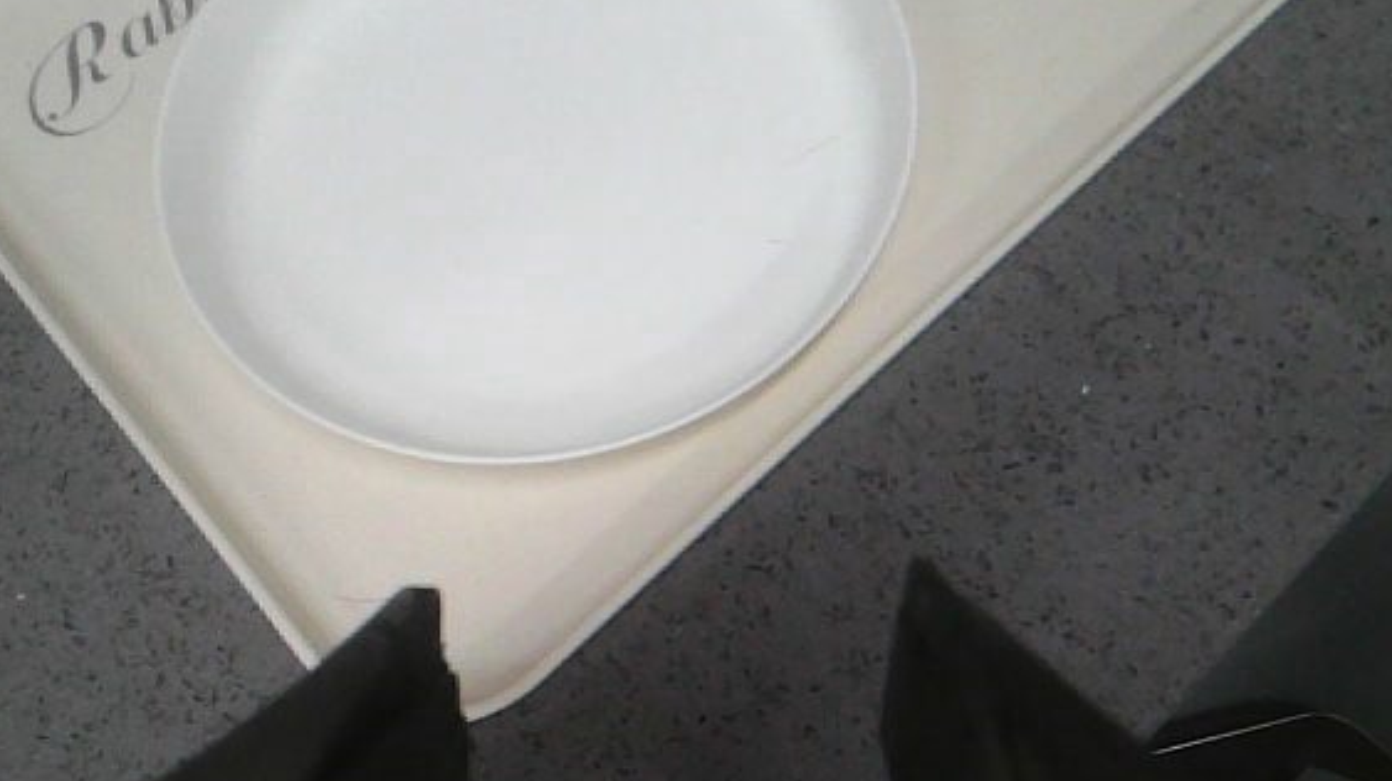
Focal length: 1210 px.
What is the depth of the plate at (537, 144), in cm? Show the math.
True size ≈ 18.3 cm
Edge pixels: (159, 160), (908, 160)
Size in the image = 908 − 159 = 749 px
Distance = focal length × true size ÷ size in the image = 1210 × 18.3 ÷ 749 = 29.6 cm
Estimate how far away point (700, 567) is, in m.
0.270
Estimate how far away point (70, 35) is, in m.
0.342
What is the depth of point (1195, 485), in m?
0.268
